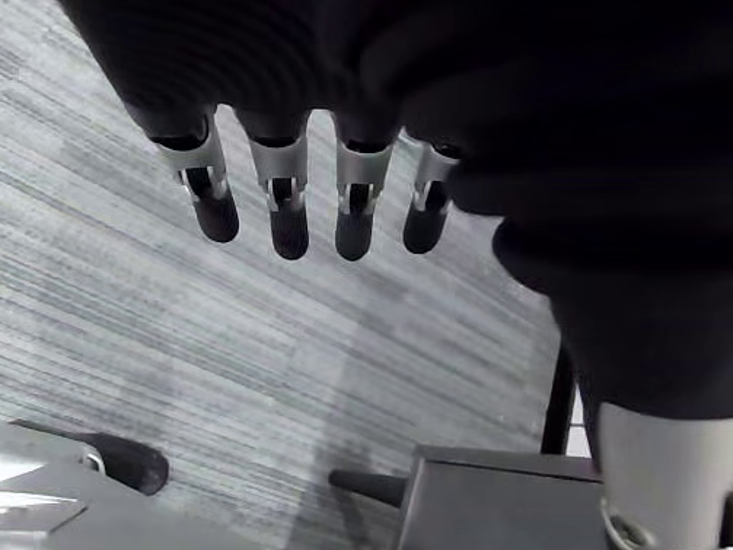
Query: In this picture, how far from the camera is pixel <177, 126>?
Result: About 0.096m from the camera.
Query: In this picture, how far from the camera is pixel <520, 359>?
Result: About 0.883m from the camera.
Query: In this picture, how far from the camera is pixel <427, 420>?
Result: About 0.754m from the camera.
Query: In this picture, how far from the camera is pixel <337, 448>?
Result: About 0.665m from the camera.
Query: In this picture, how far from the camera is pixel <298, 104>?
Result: About 0.078m from the camera.
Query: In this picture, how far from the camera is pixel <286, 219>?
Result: About 0.169m from the camera.
